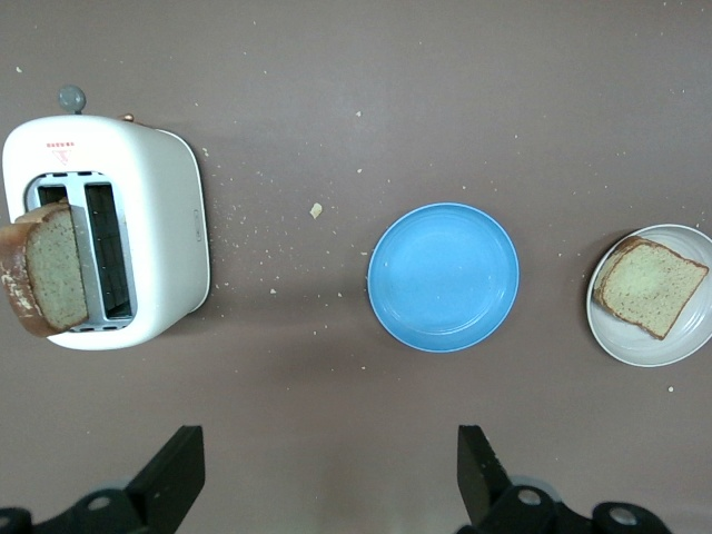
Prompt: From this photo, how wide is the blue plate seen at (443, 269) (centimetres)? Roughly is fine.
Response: It's about 20 centimetres across.

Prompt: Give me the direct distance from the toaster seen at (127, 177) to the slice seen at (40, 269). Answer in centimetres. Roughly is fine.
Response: My estimate is 11 centimetres.

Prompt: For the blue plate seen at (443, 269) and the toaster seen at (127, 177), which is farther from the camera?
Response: the blue plate

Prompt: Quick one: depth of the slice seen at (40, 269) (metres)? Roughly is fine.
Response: Roughly 0.35 metres from the viewpoint.

